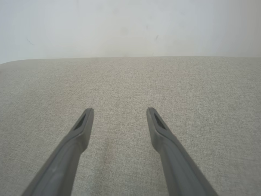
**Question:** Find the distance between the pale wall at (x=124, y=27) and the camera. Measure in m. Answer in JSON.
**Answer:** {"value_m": 0.437}

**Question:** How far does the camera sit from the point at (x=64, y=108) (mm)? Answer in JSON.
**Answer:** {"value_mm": 191}

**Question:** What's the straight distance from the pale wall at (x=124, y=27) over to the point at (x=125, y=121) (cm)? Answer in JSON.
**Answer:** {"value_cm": 37.9}

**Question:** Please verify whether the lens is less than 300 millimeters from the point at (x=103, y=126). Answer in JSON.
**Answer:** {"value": true}

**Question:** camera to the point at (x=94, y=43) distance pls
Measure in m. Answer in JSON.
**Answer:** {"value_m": 0.498}

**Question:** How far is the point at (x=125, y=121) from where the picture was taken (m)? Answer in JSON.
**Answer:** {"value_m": 0.163}

